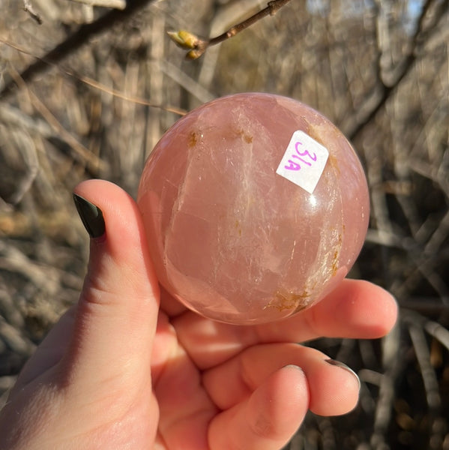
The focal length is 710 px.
| object width the pink crystal sphere located at (252, 208) | 66 millimetres |
| width across the white label sticker located at (303, 161) | 12 millimetres |
